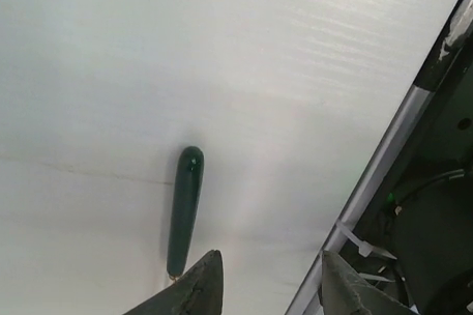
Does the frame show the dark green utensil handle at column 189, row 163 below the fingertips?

no

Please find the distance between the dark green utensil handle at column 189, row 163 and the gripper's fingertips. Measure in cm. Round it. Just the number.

6

